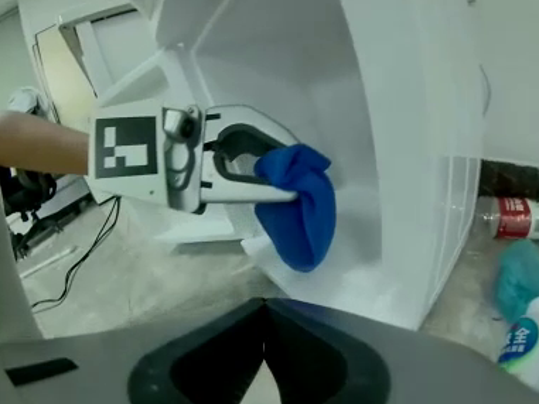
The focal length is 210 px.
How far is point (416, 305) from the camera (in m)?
0.152
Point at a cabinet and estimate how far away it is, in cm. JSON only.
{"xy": [371, 52], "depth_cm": 9.1}
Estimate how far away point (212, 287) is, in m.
0.382
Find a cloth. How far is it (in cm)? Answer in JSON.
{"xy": [304, 212], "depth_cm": 20.1}
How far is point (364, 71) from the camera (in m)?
0.099
